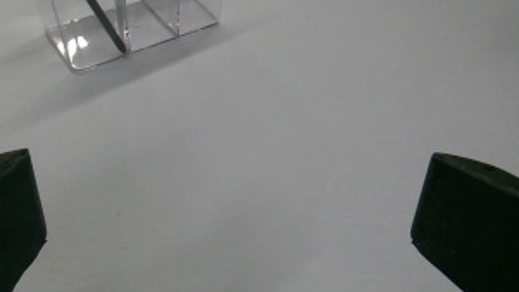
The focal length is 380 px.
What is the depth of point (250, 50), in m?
0.289
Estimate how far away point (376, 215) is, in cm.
21.6
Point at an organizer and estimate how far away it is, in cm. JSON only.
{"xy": [104, 25], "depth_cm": 24.3}
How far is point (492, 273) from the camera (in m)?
0.072
